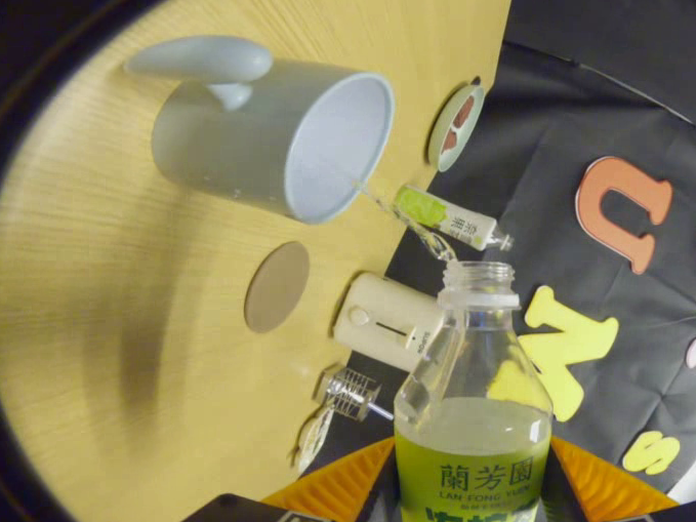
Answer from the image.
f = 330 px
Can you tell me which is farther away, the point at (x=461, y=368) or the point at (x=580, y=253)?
The point at (x=580, y=253).
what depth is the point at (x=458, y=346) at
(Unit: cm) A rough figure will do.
~10 centimetres.
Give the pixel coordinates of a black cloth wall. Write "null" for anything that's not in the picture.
(x=630, y=85)
